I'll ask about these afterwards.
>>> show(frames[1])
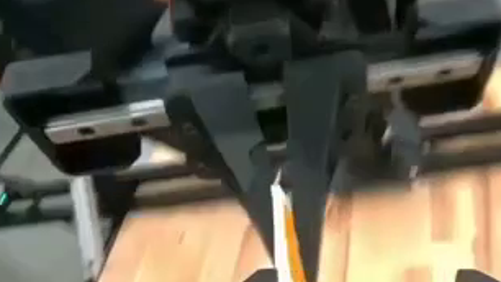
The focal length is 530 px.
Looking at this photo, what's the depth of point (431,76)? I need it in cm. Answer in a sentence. Measured from the camera, point (431,76) is 20.9 centimeters away.
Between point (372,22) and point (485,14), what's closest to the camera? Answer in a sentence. Comparing point (372,22) and point (485,14), the smaller distance from the camera belongs to point (485,14).
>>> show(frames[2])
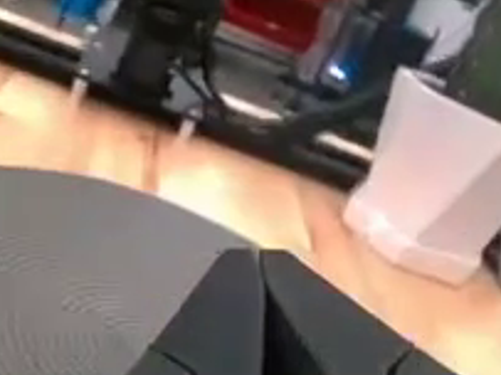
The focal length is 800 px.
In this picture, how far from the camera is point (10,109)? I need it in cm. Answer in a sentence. From the lens, point (10,109) is about 63.7 centimeters away.
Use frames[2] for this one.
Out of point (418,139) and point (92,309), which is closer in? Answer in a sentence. Of point (418,139) and point (92,309), the one in front from the camera's view is point (92,309).
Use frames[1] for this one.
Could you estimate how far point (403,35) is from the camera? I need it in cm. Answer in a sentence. The range from the camera to point (403,35) is 20.7 centimeters.
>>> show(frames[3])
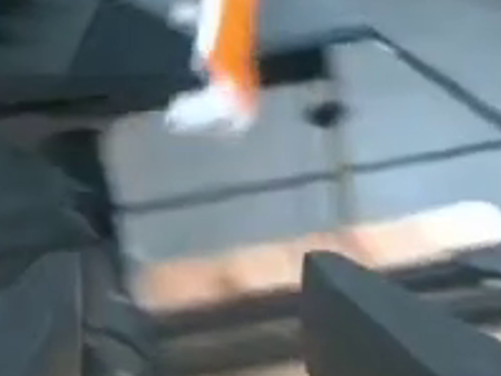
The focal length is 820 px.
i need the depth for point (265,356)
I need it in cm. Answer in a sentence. The camera is separated from point (265,356) by 62.2 centimeters.
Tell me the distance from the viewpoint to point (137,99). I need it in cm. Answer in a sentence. Along the camera's viewing axis, point (137,99) is 20.7 centimeters out.
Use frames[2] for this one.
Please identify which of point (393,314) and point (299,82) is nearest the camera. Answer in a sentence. Of point (299,82) and point (393,314), the one nearer the lens is point (393,314).
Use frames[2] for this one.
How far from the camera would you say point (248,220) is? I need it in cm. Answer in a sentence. The z-distance from the camera to point (248,220) is 63.3 centimeters.
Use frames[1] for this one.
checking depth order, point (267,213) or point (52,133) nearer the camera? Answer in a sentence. Of point (52,133) and point (267,213), the one nearer the lens is point (267,213).
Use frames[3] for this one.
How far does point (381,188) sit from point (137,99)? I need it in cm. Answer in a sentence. Point (381,188) lies at a distance from point (137,99) of about 261.5 centimeters.
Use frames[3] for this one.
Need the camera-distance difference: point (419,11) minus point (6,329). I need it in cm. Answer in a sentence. The range offset of point (419,11) beyond point (6,329) is 447.3 centimeters.
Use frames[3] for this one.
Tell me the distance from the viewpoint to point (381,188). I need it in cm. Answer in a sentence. The distance from the camera to point (381,188) is 278.5 centimeters.
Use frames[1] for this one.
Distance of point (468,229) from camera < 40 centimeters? no
